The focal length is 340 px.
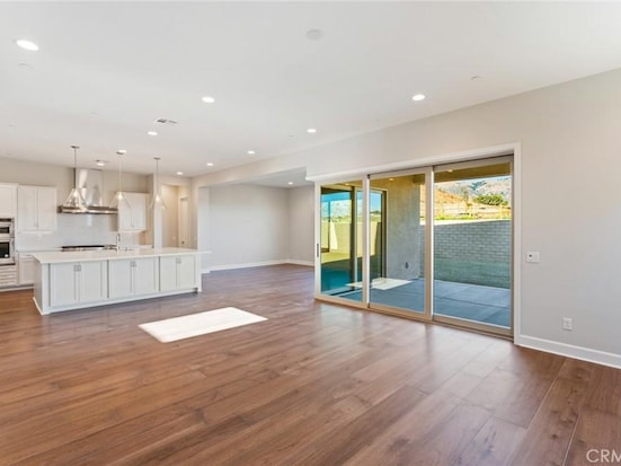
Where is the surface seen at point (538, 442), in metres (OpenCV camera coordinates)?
(1.49, 1.37, 2.18)

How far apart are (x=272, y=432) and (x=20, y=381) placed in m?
2.52

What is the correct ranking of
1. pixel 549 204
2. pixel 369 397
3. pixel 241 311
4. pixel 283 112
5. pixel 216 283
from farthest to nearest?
pixel 216 283 > pixel 241 311 > pixel 283 112 > pixel 549 204 > pixel 369 397

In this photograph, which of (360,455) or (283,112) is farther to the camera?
(283,112)

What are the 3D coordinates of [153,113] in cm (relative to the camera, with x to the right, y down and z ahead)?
(-215, -164, 465)

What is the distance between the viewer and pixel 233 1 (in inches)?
91.8

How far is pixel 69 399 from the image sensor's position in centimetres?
278

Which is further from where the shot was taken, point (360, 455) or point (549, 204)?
point (549, 204)

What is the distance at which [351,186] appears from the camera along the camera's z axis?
609 cm

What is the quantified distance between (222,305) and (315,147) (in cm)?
340

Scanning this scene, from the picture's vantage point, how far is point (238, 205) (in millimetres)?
11469

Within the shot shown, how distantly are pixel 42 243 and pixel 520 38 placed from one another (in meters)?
9.99

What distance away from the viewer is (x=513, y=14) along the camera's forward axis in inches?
96.8

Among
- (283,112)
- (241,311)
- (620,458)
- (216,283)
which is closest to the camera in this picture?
(620,458)

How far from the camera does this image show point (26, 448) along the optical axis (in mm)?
2168

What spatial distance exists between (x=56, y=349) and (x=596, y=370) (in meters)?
5.78

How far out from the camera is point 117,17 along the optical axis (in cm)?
251

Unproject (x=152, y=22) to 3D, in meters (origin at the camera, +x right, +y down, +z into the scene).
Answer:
(-1.19, -1.60, 2.56)

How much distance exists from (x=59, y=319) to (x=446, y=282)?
19.2ft

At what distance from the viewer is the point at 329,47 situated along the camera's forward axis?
9.58 ft

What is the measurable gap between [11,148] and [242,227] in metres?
6.17

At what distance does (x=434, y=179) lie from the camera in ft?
16.2

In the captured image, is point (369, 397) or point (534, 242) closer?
point (369, 397)
